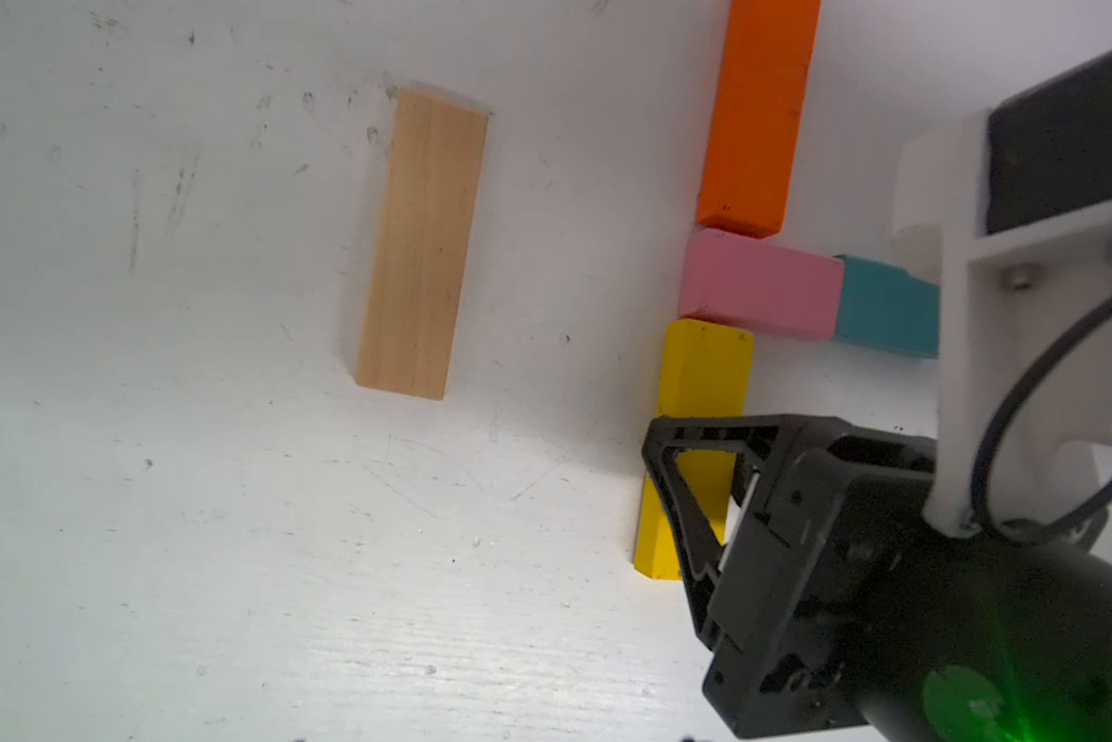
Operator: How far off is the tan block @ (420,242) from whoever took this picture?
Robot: 19.3 cm, roughly.
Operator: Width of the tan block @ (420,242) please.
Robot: That'd be about 2.8 cm.
